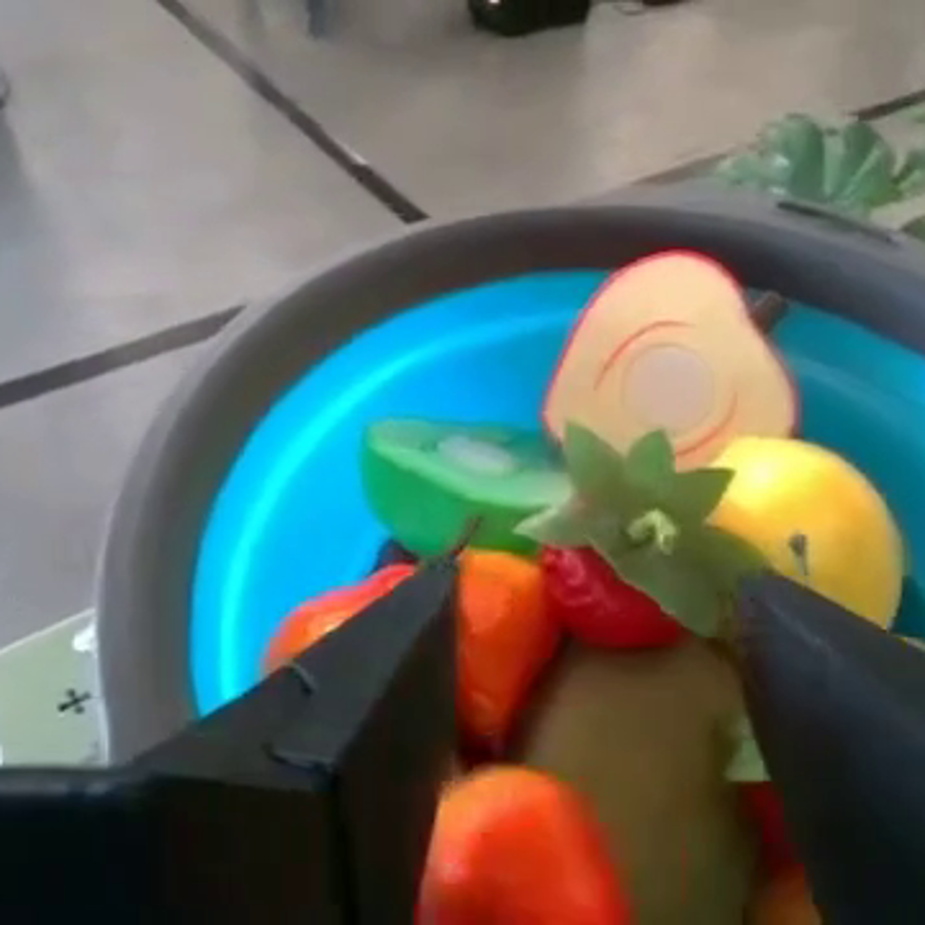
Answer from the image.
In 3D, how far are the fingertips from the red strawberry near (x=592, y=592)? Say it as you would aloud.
Thirty-five millimetres
